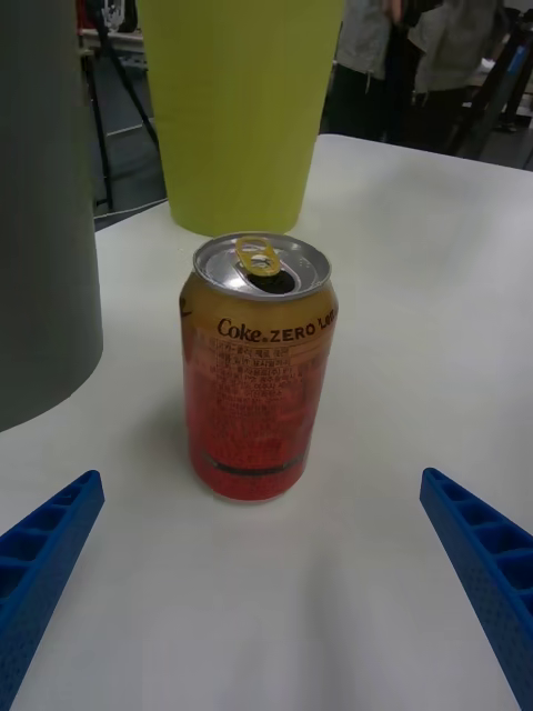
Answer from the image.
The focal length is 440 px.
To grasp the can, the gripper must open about 0.06 meters.
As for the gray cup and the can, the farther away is the gray cup.
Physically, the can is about 0.13 meters in length.
